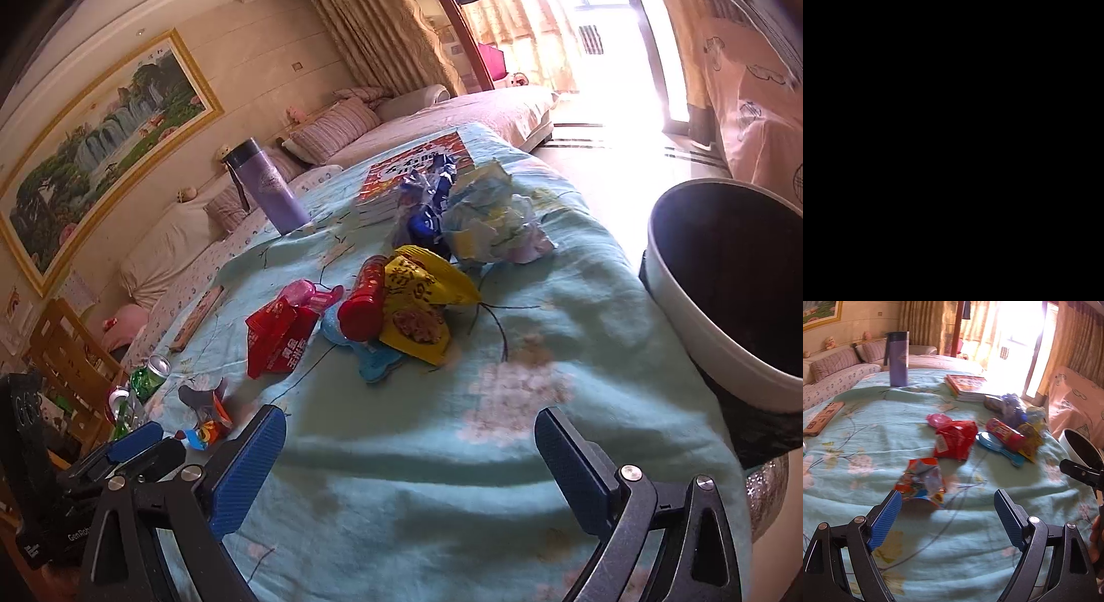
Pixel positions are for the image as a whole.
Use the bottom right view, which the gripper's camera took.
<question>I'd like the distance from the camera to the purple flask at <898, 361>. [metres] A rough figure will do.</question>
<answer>The purple flask at <898, 361> sits about 0.34 metres away.</answer>
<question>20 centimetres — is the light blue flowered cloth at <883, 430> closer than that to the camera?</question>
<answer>No</answer>
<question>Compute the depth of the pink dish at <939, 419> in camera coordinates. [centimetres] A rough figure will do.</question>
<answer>Estimated at 28 centimetres.</answer>
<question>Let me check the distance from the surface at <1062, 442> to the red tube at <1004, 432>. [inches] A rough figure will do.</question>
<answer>roughly 9 inches</answer>
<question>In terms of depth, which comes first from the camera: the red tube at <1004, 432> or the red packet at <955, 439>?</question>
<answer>It's the red packet.</answer>
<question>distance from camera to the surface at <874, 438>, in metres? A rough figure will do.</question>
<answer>Estimated at 0.24 metres.</answer>
